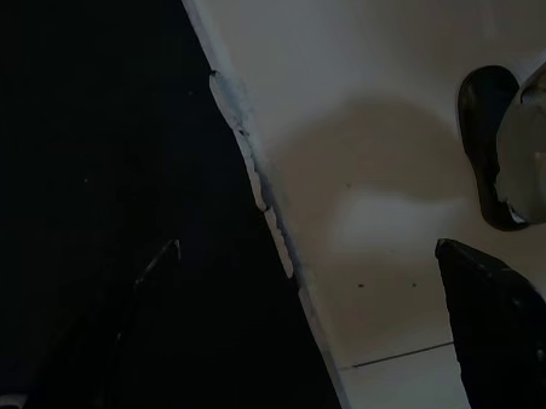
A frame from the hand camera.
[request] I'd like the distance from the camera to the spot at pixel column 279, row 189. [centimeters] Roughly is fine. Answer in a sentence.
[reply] In camera coordinates, the spot at pixel column 279, row 189 has a depth of 62 centimeters.
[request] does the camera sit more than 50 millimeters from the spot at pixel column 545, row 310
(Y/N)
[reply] Y
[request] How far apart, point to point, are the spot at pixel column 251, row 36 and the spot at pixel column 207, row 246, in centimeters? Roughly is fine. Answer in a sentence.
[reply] The real-world distance between the spot at pixel column 251, row 36 and the spot at pixel column 207, row 246 is approximately 27 centimeters.
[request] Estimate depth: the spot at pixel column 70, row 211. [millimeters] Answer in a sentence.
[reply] Relative to the camera, the spot at pixel column 70, row 211 sits at a depth of 678 millimeters.
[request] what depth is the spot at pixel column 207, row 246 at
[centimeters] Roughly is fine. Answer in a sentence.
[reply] In camera coordinates, the spot at pixel column 207, row 246 has a depth of 65 centimeters.
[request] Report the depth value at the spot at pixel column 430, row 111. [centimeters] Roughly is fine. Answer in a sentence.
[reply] Relative to the camera, the spot at pixel column 430, row 111 sits at a depth of 57 centimeters.
